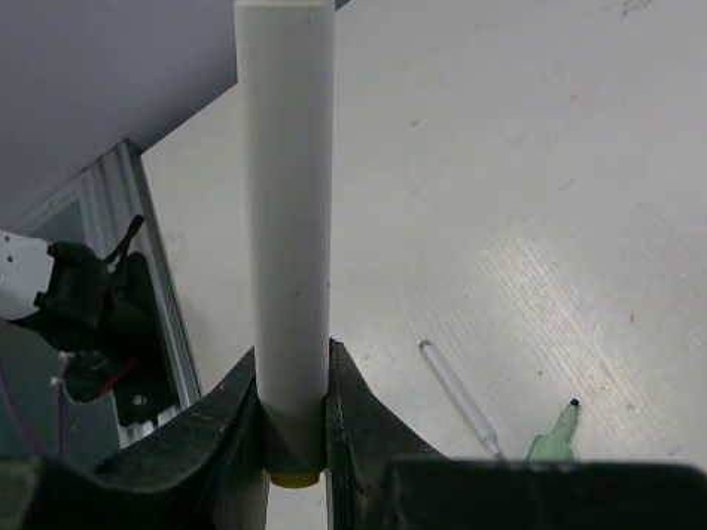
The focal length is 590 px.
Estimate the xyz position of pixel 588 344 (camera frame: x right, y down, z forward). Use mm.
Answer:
(173, 59, 439)

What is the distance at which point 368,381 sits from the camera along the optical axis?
497 millimetres

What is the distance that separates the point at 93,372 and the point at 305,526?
0.974 feet

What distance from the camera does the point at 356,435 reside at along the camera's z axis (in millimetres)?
86

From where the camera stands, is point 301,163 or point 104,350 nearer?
point 301,163

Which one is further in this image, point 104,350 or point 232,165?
point 232,165

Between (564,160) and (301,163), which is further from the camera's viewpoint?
(564,160)

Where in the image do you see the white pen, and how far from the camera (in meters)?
(286, 182), 0.086 meters

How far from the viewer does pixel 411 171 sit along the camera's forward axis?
22.42 inches

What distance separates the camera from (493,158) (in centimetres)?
53.8

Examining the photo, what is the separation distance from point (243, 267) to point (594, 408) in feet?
1.167

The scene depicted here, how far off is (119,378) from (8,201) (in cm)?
36.6

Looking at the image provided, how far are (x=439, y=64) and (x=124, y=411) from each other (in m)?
0.479

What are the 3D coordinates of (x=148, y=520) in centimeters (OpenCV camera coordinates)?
(-1.7, 2.1, 4.6)

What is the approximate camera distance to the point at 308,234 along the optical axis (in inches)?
3.59

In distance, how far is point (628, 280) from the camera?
1.466ft

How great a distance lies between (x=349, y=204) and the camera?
58.4 centimetres

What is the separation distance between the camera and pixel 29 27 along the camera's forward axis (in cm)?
62.9
